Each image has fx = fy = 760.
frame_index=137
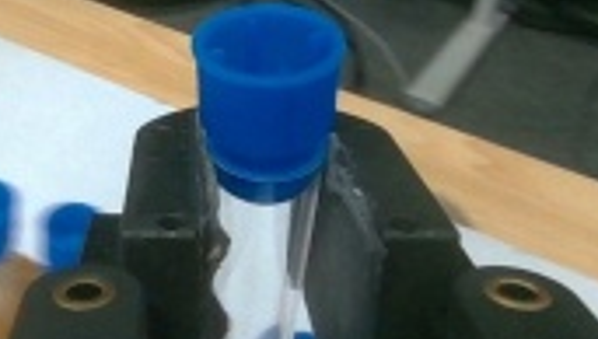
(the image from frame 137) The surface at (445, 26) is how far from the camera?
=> 180 cm
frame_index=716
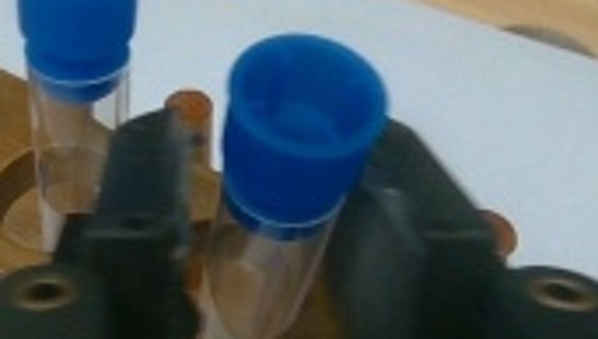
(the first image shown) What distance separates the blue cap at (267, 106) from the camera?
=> 7 cm
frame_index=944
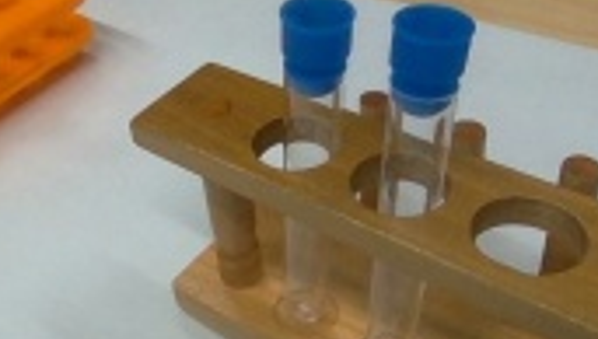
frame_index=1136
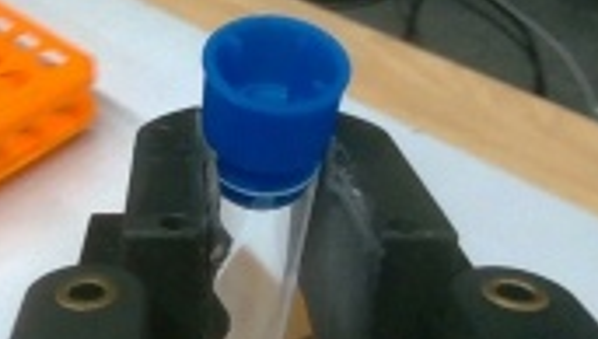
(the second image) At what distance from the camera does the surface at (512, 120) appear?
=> 26 cm
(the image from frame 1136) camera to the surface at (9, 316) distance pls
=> 30 cm
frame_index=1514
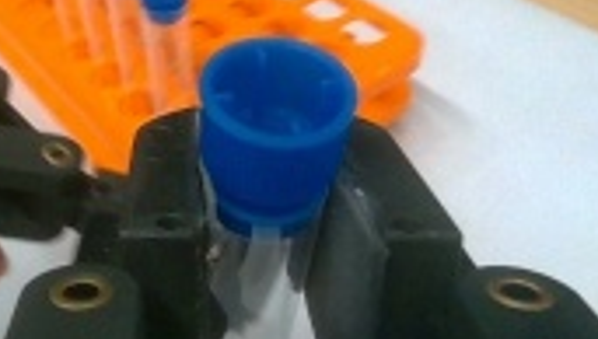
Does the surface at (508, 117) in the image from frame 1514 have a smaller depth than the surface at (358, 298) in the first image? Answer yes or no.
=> no
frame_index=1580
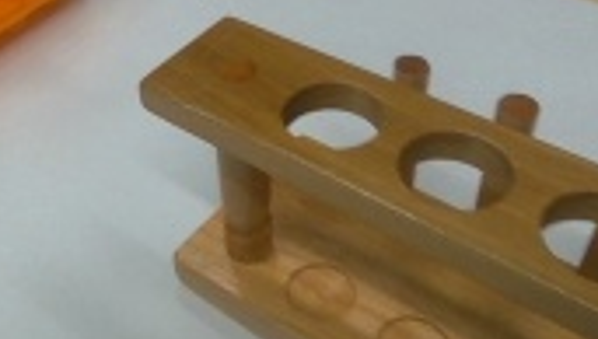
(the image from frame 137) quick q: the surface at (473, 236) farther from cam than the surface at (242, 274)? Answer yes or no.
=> yes
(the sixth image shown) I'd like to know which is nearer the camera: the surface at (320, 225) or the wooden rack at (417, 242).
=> the wooden rack at (417, 242)
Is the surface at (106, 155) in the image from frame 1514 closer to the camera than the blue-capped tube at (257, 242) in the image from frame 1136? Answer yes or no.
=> no
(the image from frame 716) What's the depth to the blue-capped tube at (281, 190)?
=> 7 cm
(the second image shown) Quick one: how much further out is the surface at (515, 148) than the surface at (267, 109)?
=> 19 cm
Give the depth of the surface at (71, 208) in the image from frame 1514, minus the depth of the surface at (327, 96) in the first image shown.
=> 6 cm
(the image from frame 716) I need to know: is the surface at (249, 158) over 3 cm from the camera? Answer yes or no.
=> yes
